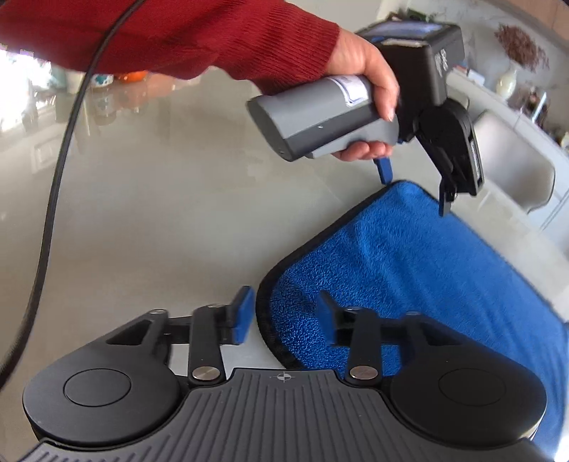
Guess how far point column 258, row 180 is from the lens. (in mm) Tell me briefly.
The camera sees point column 258, row 180 at a depth of 273 mm.
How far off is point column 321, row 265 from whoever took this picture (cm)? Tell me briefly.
The depth of point column 321, row 265 is 21.3 cm.
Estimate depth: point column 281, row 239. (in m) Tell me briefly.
Point column 281, row 239 sits 0.224 m from the camera.
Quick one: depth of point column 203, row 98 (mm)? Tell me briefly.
In camera coordinates, point column 203, row 98 has a depth of 412 mm.
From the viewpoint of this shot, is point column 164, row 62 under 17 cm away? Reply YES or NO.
YES
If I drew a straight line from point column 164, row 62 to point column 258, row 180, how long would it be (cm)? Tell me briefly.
Straight-line distance, point column 164, row 62 to point column 258, row 180: 16.6 cm.
